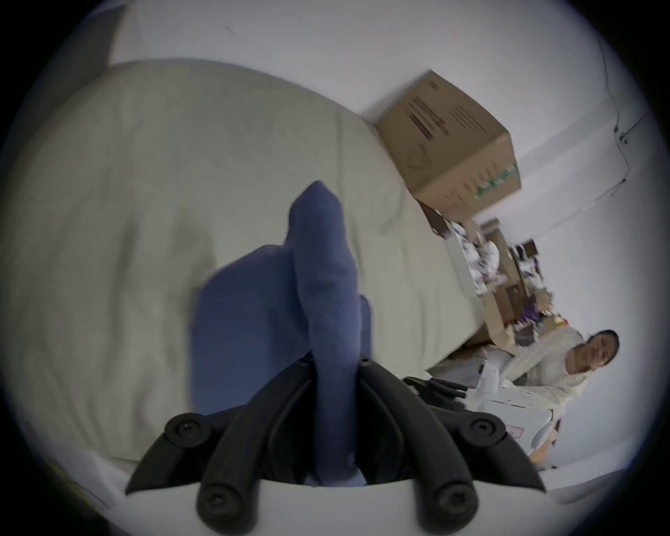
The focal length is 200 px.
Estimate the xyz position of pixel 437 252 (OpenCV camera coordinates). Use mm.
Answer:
(390, -64, 697)

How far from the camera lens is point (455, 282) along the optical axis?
0.714 meters

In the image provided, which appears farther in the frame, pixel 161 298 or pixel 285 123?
pixel 285 123

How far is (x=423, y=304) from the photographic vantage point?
1.630 feet

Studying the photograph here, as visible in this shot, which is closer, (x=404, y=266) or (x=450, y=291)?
(x=404, y=266)

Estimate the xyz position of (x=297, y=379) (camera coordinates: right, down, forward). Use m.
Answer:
(-0.016, 0.048, 0.077)

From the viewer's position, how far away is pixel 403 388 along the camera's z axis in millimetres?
68

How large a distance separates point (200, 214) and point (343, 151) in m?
0.517

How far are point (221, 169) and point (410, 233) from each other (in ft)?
1.813

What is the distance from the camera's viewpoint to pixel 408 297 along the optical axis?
46.6 centimetres

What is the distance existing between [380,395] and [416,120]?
1.054m

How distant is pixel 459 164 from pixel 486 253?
765 mm

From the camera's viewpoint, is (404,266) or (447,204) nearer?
(404,266)

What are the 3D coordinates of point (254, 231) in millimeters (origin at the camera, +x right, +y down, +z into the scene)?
(-128, -59, 294)

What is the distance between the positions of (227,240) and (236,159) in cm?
19.1

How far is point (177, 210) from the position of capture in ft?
0.744

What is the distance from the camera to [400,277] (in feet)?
1.566

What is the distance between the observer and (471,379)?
58.7cm

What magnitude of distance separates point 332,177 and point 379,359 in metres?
0.440

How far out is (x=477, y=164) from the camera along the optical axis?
22.50 inches

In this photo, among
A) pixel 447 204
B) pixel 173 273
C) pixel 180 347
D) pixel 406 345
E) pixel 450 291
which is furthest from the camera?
pixel 447 204

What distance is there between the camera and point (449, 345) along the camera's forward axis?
0.514 metres

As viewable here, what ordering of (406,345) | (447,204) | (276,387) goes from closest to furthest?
(276,387) < (406,345) < (447,204)
